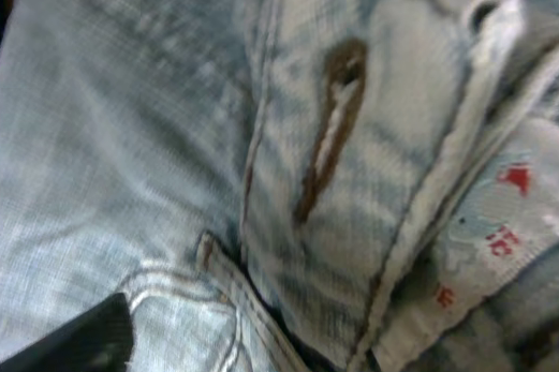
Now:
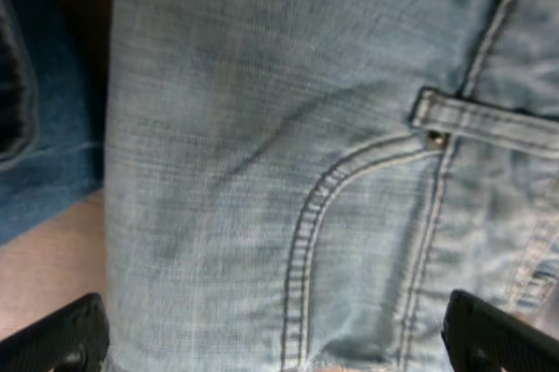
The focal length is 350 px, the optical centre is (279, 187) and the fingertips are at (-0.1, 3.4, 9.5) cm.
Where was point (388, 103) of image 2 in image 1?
[174, 231]
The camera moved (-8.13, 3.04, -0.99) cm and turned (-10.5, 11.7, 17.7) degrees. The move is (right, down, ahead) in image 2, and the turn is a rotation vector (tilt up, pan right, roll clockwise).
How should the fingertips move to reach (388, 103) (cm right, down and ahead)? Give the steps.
In image 1: (174, 231)
Lens distortion: small
Without the rotation = (174, 231) rotated by (10.5, -11.7, -17.7) degrees = (103, 212)
Shift in x = 103 - 388 = -285 px
Pixels from centre = 103 - 279 = -176 px
Depth = (focal length * move right - pixels from centre * move ahead) / shift = (350 * (-8.13) - (-176) * (-0.99)) / (-285) = (-2845.5 - 174.24) / (-285) = -3019.74 / (-285) = 10.6 cm
Right of the camera = (x - centre x) * depth / focal length = (388 - 279) * 10.6 / 350 = 3.3 cm
Down from the camera = (y - centre y) * depth / focal length = (103 - 187) * 10.6 / 350 = -2.5 cm
From the fingertips = (right, down, depth) - fingertips = (3.3, -2.5, 10.6) - (-0.1, 3.4, 9.5) = (3.4, -5.9, 1.1) cm
Would the fingertips close on that exact spot? no
